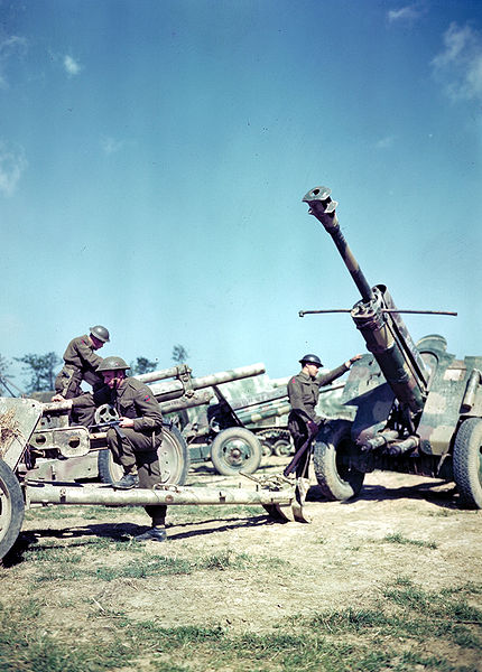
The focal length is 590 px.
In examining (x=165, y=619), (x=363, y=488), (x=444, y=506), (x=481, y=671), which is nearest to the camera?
(x=481, y=671)

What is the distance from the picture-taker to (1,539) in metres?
4.07

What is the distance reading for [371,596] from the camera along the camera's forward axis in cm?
372

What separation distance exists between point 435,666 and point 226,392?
994 cm

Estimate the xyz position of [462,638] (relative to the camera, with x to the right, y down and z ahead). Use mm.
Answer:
(1108, 1518, 2971)

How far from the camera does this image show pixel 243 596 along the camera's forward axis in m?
3.70

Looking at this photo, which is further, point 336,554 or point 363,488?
point 363,488

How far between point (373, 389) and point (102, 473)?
3631mm

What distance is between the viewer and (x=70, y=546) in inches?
199

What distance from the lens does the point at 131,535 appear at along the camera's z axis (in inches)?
216

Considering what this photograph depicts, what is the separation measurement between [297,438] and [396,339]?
6.15ft

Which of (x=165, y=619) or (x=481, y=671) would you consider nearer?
(x=481, y=671)

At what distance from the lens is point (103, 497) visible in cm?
470

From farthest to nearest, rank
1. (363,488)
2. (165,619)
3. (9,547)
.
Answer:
(363,488) → (9,547) → (165,619)

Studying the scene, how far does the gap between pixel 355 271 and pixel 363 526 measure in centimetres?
262

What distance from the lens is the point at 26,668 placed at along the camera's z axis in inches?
104

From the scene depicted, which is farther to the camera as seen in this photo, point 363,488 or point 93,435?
point 363,488

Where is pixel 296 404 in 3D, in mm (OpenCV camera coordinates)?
(710, 883, 7598)

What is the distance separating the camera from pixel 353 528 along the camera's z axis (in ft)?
19.7

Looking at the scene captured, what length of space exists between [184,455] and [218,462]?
3.03 m

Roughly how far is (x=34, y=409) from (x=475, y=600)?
3.42m

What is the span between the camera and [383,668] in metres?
2.72

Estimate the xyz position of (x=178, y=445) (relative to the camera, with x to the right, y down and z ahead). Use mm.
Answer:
(-847, 1488, 8078)
